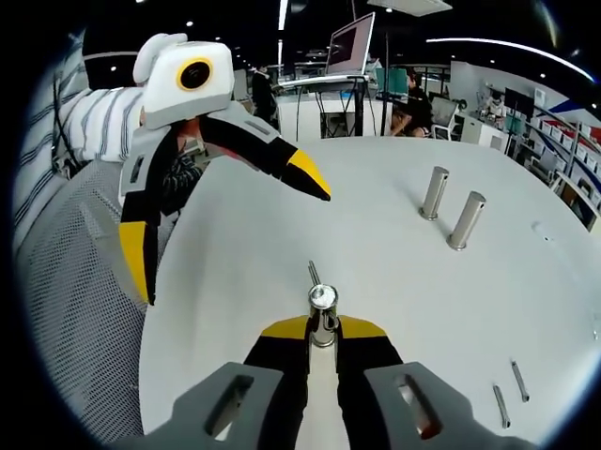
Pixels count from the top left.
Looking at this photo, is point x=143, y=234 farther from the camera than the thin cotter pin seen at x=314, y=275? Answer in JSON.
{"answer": false}
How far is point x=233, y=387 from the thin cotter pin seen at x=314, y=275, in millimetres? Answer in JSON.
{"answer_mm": 127}
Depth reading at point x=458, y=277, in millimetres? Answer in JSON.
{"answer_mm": 151}
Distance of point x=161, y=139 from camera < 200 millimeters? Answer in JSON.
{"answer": true}
